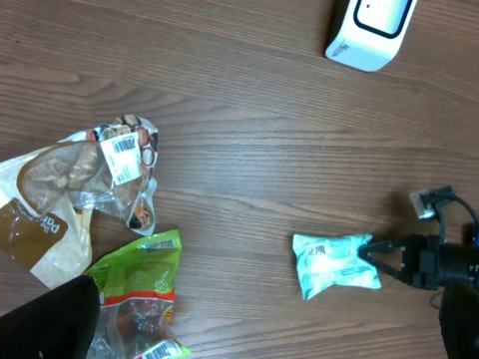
(1) need to line the fingers up with the packet at column 134, row 273, which way, left or right?
Solution: left
